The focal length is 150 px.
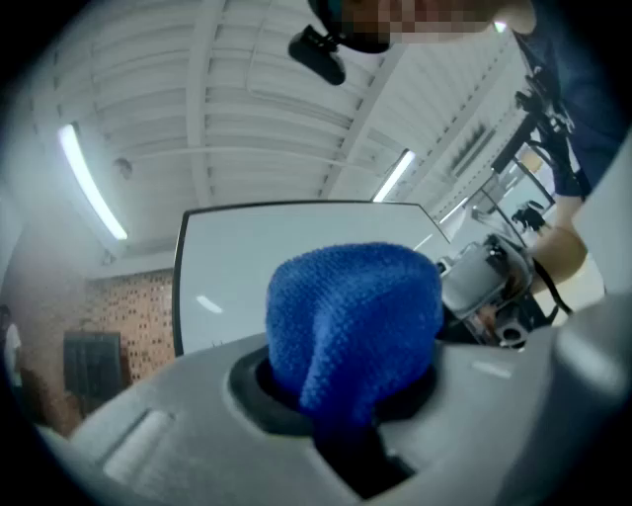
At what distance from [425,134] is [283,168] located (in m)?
2.210

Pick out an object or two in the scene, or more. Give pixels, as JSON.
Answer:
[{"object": "cloth", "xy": [352, 317]}]

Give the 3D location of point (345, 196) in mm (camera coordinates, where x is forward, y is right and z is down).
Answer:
(2214, 306, -865)

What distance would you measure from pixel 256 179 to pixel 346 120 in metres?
1.137

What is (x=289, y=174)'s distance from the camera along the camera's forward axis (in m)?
1.574

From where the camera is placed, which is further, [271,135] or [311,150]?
[311,150]

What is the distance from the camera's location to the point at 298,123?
112.6cm

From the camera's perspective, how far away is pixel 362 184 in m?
2.138

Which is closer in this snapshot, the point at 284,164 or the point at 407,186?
the point at 284,164

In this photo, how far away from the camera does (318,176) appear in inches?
68.86

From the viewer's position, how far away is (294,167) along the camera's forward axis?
1.521 m

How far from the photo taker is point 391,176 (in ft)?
5.572

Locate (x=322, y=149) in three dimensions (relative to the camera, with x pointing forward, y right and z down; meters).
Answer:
(1.461, -0.032, -1.132)

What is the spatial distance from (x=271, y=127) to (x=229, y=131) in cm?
36.6

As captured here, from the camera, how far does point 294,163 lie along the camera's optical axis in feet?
4.853

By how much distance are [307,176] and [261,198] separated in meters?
0.619

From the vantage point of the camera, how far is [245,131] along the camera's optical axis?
3.297 ft
